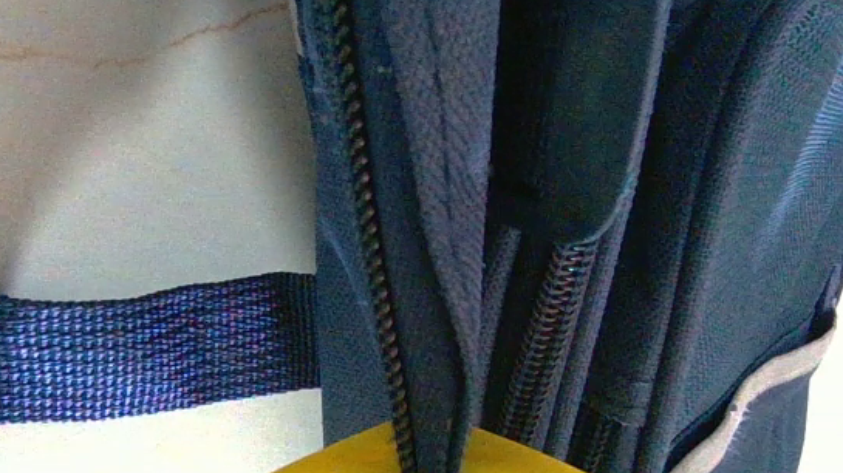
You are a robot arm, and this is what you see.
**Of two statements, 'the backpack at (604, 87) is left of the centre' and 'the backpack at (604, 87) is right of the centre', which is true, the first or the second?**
The second

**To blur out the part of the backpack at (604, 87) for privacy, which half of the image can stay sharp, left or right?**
Left

